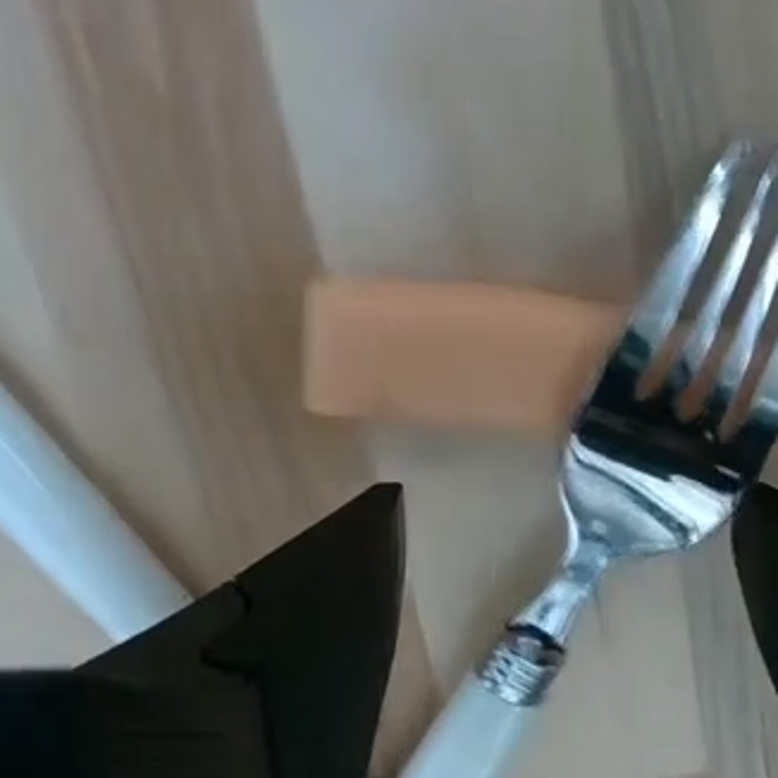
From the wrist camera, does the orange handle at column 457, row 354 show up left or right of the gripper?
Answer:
left
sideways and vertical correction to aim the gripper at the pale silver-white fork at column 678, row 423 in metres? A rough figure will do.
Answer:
right: 0.01 meters; up: 0.02 meters
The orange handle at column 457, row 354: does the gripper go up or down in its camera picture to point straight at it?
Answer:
up
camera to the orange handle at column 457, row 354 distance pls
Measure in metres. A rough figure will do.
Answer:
approx. 0.10 meters
